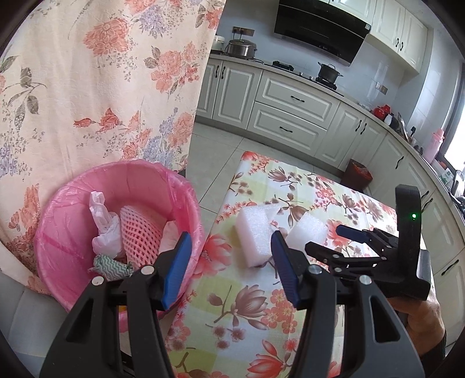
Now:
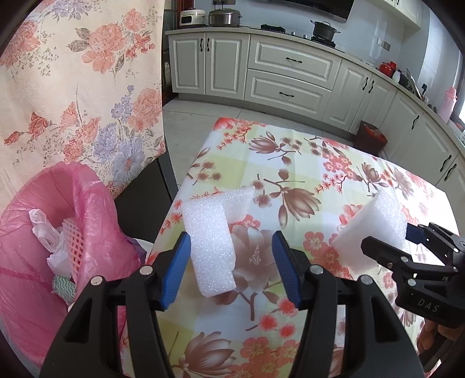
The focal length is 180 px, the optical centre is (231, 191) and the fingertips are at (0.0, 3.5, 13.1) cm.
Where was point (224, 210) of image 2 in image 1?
[266, 214]
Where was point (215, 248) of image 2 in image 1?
[260, 236]
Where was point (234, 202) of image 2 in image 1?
[269, 211]
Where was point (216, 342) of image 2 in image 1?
[256, 292]
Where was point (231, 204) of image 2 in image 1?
[268, 211]
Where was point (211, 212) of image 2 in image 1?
[259, 214]
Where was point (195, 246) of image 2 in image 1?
[246, 234]
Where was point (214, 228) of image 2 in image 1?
[261, 223]
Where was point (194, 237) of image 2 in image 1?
[246, 229]
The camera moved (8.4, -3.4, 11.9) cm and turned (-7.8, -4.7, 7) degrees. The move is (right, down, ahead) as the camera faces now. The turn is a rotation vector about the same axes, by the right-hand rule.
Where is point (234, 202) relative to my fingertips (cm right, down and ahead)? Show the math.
In image 1: (269, 211)
Lens distortion: small
Without the rotation = (269, 211) rotated by (7.8, 4.7, -7) degrees = (285, 181)
Parallax in x = 285 - 234 = 51 px
Pixels from centre = 285 - 231 = 54 px
Depth = (focal length * move right - pixels from centre * move ahead) / parallax = (180 * 8.4 - 54 * 11.9) / 51 = (1512 - 642.6) / 51 = 869.4 / 51 = 17.0 cm
Right of the camera = (x - centre x) * depth / focal length = (234 - 231) * 17.0 / 180 = 0.3 cm
Down from the camera = (y - centre y) * depth / focal length = (202 - 191) * 17.0 / 180 = 1.0 cm
From the fingertips = (right, down, depth) - fingertips = (0.3, 1.0, 17.0) - (0.0, 3.5, 13.1) = (0.3, -2.5, 3.9) cm
Would closing now pinch that exact spot? no
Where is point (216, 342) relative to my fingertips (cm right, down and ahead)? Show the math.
In image 1: (256, 292)
Lens distortion: too large to triangulate
Depth by eye ~ 12.2 cm
Right of the camera ~ -1.3 cm
Down from the camera ~ 14.0 cm
From the fingertips = (right, down, depth) - fingertips = (-1.3, 14.0, 12.2) - (0.0, 3.5, 13.1) = (-1.3, 10.5, -0.9) cm
Would closing now pinch that exact spot? no
